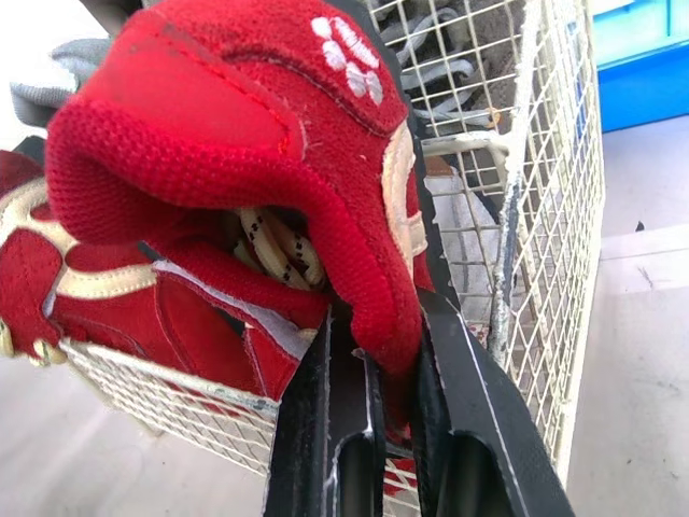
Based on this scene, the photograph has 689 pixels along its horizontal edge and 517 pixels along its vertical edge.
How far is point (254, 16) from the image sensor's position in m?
0.068

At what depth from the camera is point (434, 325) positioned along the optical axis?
0.073 metres

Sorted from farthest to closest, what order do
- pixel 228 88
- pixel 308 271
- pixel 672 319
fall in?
pixel 672 319 > pixel 308 271 > pixel 228 88

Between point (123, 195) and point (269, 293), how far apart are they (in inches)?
1.32

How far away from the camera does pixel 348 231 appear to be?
0.063 m

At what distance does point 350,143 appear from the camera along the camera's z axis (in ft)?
0.239

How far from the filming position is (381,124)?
8.0 cm

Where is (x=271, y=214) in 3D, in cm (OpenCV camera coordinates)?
(-1.4, -0.9, 8.2)

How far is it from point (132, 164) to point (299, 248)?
0.120 feet

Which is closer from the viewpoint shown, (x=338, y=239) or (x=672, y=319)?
(x=338, y=239)

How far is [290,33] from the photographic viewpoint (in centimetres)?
7.0

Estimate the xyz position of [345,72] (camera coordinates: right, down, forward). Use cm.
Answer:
(0.0, -3.4, 7.5)

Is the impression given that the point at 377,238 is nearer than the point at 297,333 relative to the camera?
Yes

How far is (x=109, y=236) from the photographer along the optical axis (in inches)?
2.64

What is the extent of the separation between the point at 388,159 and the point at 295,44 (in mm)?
26

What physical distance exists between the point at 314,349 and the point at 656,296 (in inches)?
14.76

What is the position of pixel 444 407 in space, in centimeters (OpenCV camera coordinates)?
(1.5, 2.1, 6.1)

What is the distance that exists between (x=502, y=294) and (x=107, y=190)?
85 millimetres

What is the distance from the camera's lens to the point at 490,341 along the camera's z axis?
0.329 ft

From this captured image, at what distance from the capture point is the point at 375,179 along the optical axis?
0.074 m

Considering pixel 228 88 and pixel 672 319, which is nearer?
pixel 228 88

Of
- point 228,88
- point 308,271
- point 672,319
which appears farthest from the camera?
point 672,319

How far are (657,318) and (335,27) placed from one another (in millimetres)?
356
